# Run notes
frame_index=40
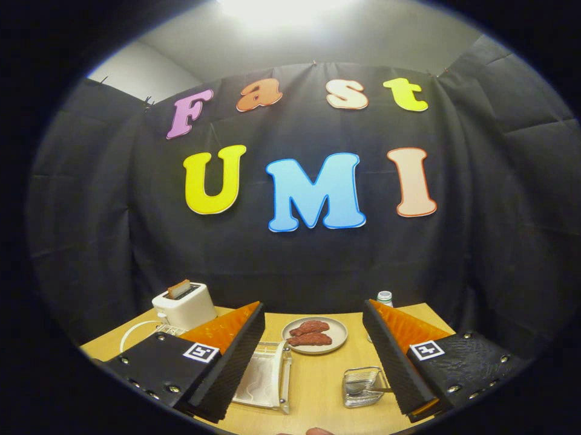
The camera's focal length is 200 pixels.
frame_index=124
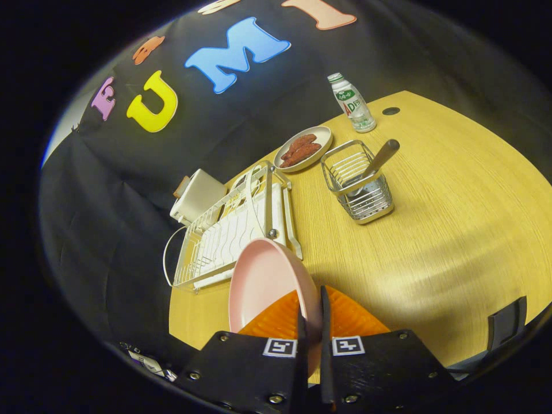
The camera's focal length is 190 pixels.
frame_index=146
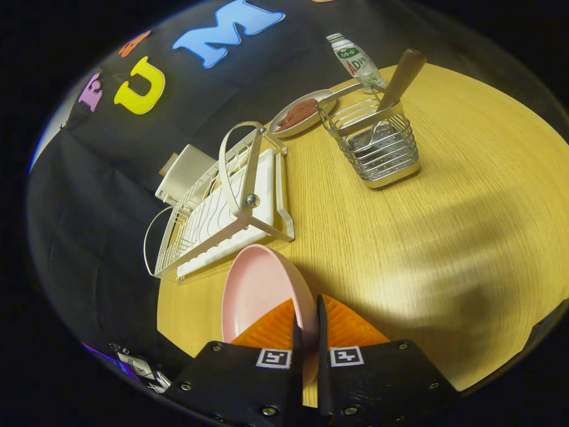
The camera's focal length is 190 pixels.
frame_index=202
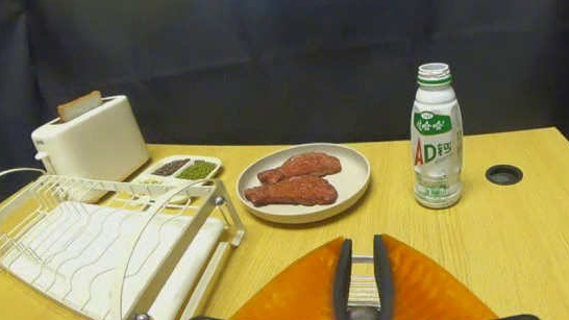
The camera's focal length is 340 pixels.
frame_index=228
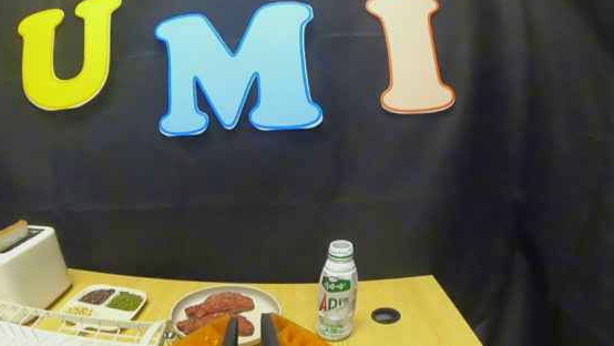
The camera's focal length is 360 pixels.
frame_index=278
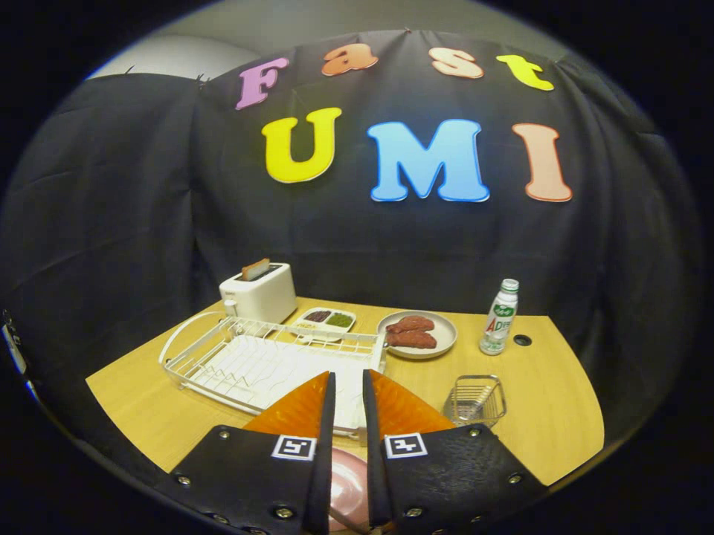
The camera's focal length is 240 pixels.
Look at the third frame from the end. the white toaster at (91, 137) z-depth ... 555 millimeters
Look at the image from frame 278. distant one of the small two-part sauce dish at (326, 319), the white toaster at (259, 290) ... the small two-part sauce dish
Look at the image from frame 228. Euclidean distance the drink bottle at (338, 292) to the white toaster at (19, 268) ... 563 millimeters
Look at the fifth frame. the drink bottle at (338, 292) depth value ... 512 millimeters
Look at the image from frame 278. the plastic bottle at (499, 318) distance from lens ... 439 millimeters
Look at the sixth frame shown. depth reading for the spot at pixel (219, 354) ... 478 millimeters
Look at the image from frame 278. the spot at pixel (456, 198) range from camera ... 628 millimeters
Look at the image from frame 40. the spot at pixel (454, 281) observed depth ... 566 millimeters
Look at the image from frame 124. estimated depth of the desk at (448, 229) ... 156 millimeters
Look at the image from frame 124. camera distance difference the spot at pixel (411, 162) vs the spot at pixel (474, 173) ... 106 millimeters
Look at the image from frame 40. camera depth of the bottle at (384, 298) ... 403 millimeters
